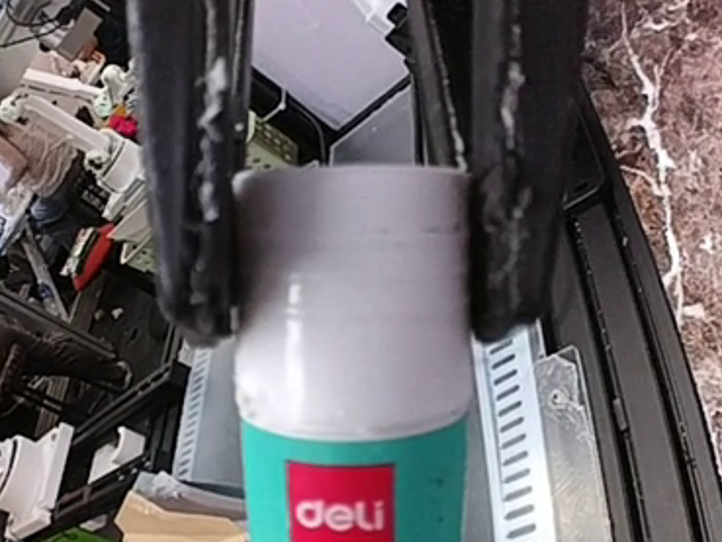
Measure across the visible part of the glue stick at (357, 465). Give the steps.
Actual size: about 2.1 cm
Edge pixels: (245, 465), (464, 465)
Size in pixels = 464 - 245 = 219 px
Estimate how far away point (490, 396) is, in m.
0.396
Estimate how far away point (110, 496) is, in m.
0.690
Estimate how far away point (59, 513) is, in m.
0.763
